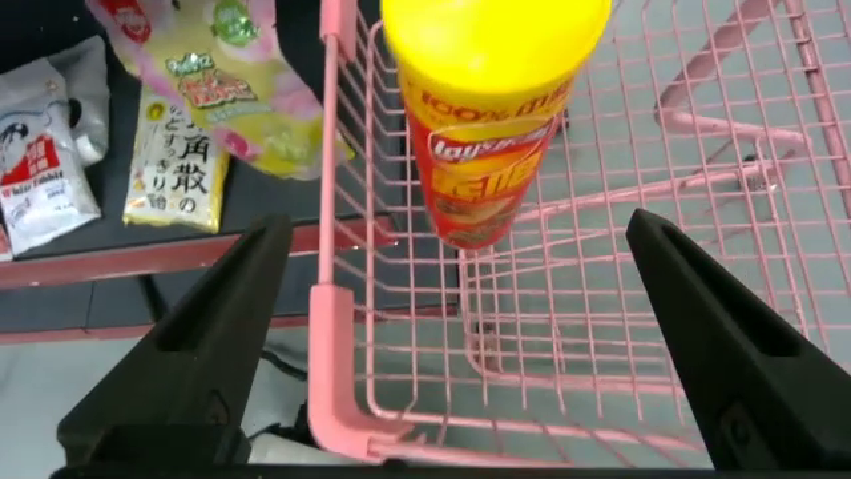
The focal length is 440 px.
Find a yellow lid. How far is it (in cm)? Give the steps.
Position in the image: (495, 47)
Edge pixels: (391, 47), (593, 47)
Span in the image = 593 − 391 = 202 px
Real span ≈ 5.8 cm
Depth = focal length × real span ÷ span in the image = 440 × 5.8 ÷ 202 = 12.6 cm
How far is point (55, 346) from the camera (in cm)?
114.1
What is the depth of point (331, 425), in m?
0.194
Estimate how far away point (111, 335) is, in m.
1.048
